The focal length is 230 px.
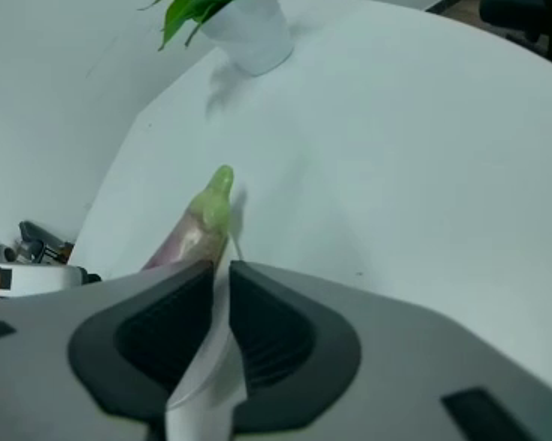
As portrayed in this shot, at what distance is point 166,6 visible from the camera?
2.349 feet

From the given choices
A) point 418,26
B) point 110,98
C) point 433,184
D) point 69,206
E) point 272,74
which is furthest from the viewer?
point 69,206

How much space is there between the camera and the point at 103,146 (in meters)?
1.328

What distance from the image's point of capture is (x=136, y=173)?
335 millimetres

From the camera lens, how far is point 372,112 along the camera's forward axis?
0.489ft

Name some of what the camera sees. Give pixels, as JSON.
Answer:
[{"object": "eggplant", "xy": [202, 212]}]

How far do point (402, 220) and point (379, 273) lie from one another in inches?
1.12

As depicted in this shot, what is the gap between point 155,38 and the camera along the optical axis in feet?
2.743

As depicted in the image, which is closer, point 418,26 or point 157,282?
point 157,282

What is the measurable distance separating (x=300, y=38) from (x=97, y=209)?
470 millimetres

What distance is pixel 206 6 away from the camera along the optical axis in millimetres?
158

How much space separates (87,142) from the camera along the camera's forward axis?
4.139ft

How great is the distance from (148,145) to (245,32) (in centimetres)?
28.9

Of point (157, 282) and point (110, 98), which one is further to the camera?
point (110, 98)

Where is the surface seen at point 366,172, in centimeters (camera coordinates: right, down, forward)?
(5.5, -2.7, 13.6)

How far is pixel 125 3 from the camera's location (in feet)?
2.078

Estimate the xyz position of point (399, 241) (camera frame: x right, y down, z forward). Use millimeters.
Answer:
(61, 12, 113)

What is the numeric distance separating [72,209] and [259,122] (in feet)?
8.680
